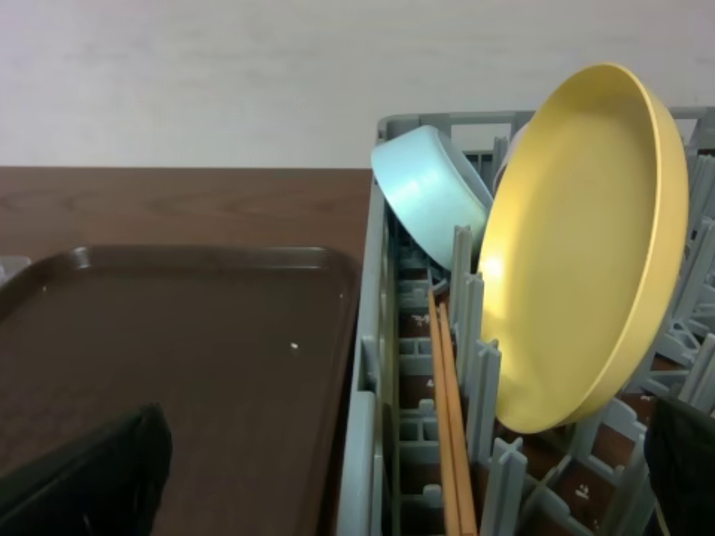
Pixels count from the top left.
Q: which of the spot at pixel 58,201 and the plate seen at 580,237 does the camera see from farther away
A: The spot at pixel 58,201
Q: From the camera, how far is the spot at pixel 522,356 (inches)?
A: About 10.9 inches
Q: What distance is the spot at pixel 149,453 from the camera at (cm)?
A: About 9.3 centimeters
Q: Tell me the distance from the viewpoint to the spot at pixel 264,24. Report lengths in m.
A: About 0.534 meters
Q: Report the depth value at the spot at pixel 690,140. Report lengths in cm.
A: About 45.8 centimeters
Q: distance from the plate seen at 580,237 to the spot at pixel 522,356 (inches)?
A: About 3.0 inches
